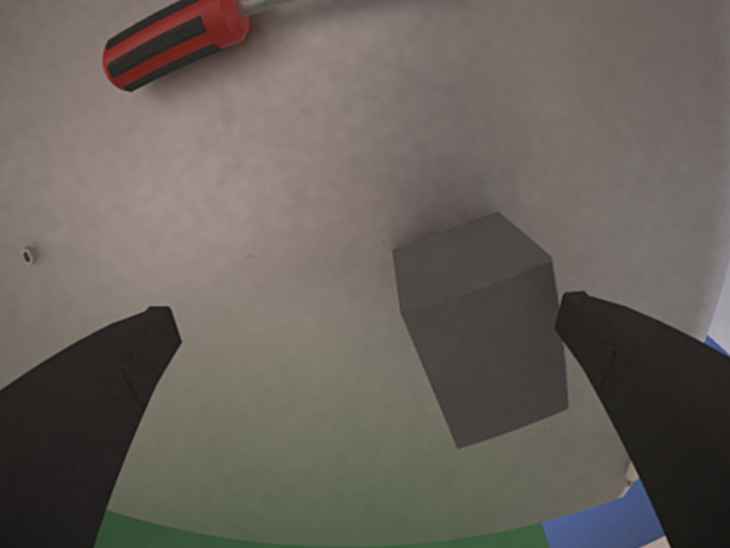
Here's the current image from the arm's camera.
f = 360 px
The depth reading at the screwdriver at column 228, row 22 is 9.0 cm.
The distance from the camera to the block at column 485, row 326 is 9.8 cm.
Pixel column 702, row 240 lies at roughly 13.5 cm from the camera.
